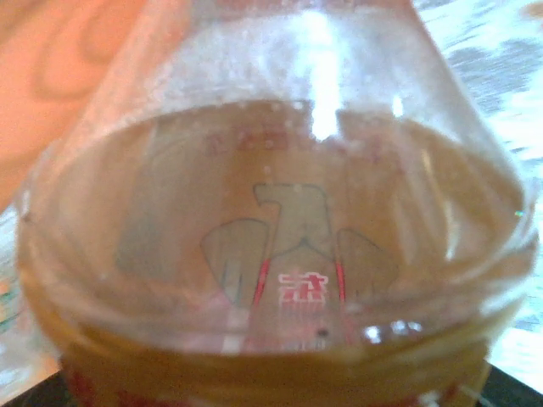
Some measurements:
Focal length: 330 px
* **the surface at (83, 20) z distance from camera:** 0.53 meters
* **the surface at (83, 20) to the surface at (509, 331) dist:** 0.67 meters
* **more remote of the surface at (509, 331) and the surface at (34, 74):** the surface at (34, 74)
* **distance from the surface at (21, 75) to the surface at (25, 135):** 0.08 meters
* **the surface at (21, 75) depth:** 0.47 meters
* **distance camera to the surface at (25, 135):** 0.48 meters
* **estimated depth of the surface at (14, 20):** 0.45 meters
